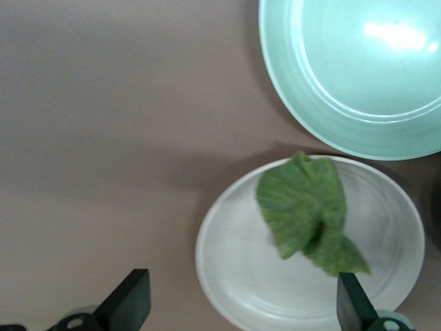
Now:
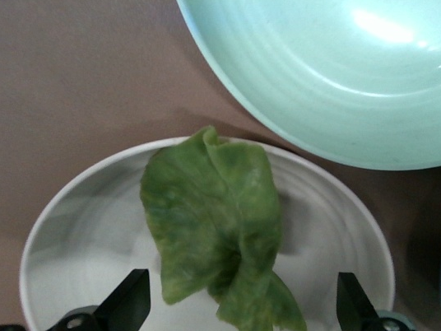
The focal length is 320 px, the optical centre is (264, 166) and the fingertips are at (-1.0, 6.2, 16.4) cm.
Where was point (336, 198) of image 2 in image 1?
[377, 180]
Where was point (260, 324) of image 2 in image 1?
[339, 267]
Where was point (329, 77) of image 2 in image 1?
[362, 110]
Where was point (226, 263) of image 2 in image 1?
[314, 230]
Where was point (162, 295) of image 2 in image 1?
[278, 255]
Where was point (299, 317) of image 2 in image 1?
[364, 262]
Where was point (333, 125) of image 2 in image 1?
[369, 138]
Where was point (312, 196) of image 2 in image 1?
[361, 182]
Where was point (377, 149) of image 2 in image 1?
[397, 148]
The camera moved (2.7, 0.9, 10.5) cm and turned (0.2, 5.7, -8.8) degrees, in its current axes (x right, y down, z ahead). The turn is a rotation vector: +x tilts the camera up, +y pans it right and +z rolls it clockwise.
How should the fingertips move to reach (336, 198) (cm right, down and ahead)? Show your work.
Same point in image 1: (377, 180)
Lens distortion: small
Without the rotation = (377, 180) rotated by (-0.2, -5.7, 8.8) degrees = (339, 195)
Disparity in x = 339 - 336 = 3 px, too small to triangulate
Depth ≈ 15.9 cm
Right of the camera = (x - centre x) · depth / focal length = (336 - 264) · 15.9 / 320 = 3.6 cm
Down from the camera = (y - centre y) · depth / focal length = (198 - 166) · 15.9 / 320 = 1.6 cm
From the fingertips = (right, down, depth) - fingertips = (3.6, 1.6, 15.9) - (-1.0, 6.2, 16.4) = (4.6, -4.6, -0.5) cm
If I closed now, would that point be between the fingertips? no
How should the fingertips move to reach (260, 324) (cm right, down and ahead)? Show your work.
Same point in image 1: (339, 267)
Lens distortion: small
Without the rotation = (339, 267) rotated by (-0.2, -5.7, 8.8) degrees = (290, 274)
Disparity in y = 274 - 324 = -50 px
Pixels from centre = 274 - 166 = 108 px
Depth = (focal length · move down - pixels from centre · move ahead) / disparity = (320 · 0.9 - 108 · 10.5) / (-50) = (288 - 1134) / (-50) = -846 / (-50) = 16.9 cm
Right of the camera = (x - centre x) · depth / focal length = (260 - 264) · 16.9 / 320 = -0.2 cm
Down from the camera = (y - centre y) · depth / focal length = (324 - 166) · 16.9 / 320 = 8.3 cm
From the fingertips = (right, down, depth) - fingertips = (-0.2, 8.3, 16.9) - (-1.0, 6.2, 16.4) = (0.8, 2.1, 0.5) cm
If I closed now, would that point be between the fingertips? no
